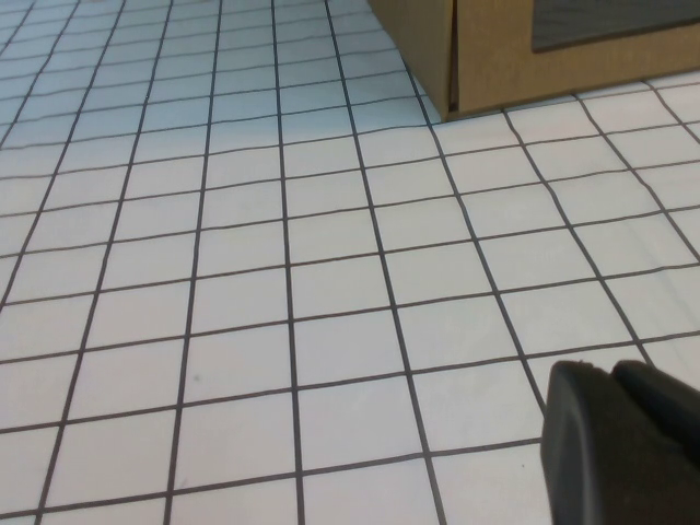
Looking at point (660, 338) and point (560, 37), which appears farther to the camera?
point (560, 37)

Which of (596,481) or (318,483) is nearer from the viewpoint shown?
(596,481)

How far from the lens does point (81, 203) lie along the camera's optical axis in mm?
415

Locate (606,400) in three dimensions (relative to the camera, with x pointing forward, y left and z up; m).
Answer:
(0.098, -0.037, -0.020)

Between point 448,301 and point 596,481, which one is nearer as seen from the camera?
point 596,481

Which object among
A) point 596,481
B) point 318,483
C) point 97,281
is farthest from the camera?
point 97,281

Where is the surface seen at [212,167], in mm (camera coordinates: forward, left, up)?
(432, 91, 64)

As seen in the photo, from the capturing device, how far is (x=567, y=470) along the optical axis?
10.2cm

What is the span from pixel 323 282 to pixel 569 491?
0.806 feet

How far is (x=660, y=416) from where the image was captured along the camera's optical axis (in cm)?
9.4

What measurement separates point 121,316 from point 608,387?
283mm

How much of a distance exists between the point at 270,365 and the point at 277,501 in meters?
0.068

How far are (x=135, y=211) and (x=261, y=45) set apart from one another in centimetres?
23.0

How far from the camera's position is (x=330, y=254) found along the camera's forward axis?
1.172 ft

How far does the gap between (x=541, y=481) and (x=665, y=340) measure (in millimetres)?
93

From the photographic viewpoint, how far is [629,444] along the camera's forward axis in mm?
87

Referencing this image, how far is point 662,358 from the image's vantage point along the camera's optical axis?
0.944 feet

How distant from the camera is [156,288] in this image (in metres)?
0.351

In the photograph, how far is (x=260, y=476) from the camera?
26.1 centimetres

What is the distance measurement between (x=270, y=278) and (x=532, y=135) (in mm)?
195

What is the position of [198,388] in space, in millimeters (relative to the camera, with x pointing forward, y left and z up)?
(297, 69, -54)

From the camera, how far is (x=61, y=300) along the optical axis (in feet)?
1.153

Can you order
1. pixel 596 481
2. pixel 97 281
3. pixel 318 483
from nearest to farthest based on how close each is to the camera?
pixel 596 481, pixel 318 483, pixel 97 281
